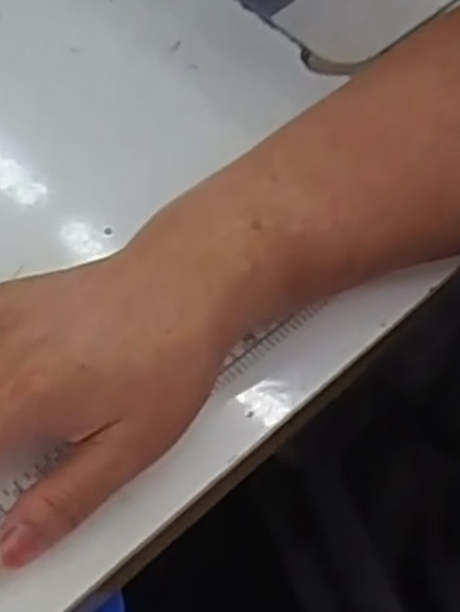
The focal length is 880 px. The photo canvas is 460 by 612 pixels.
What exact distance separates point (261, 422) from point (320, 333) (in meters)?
0.049

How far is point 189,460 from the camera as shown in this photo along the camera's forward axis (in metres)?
0.328

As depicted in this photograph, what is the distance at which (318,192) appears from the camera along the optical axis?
0.330 metres

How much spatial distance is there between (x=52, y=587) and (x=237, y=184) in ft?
0.540

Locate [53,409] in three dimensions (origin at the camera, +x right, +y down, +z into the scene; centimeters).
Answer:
(-5.9, 3.5, 28.9)

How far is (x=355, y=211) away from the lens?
1.099 ft

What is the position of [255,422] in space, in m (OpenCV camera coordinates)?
(0.009, 0.045, 0.340)

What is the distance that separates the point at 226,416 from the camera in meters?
0.339

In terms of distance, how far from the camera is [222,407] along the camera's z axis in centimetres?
34.1

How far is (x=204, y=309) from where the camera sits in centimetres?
31.0

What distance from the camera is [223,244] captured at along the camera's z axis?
12.50 inches

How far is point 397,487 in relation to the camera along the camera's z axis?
0.499 meters

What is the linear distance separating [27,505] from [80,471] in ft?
0.072

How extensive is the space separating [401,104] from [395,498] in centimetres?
23.1

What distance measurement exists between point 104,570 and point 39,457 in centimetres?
4.9

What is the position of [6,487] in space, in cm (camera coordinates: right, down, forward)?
(-8.3, 6.7, 31.4)

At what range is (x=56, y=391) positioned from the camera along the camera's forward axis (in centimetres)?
28.7
